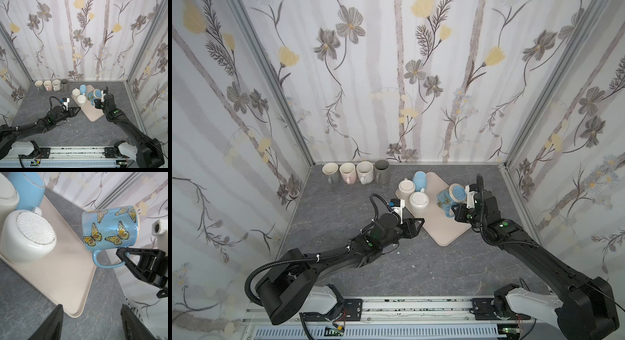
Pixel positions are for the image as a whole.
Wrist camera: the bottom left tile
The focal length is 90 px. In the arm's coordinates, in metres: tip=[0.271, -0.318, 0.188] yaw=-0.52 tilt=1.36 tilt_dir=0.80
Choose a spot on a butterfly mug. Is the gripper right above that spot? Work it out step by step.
Butterfly mug: pixel (109, 230)
Going straight down, the gripper lands at: (22, 328)
Error right in the image ≈ 0.019 m
Error up in the image ≈ 0.130 m
Image right, in the arm's axes = (cos(yaw), sin(yaw)) = (cos(-0.52), sin(-0.52)) = (0.868, -0.497)
Image up, in the arm's axes = (-sin(yaw), cos(yaw)) = (0.497, 0.868)
Move = error right * image right + error up * image up = 0.019 * (0.868, -0.497) + 0.130 * (0.497, 0.868) = (0.081, 0.103) m
Target = tip + move = (0.271, -0.318) + (0.081, 0.103) = (0.352, -0.215) m
Distance to move = sqrt(0.081^2 + 0.103^2) = 0.131 m
Lined up (within 0.02 m)? 0.131 >= 0.02, so no
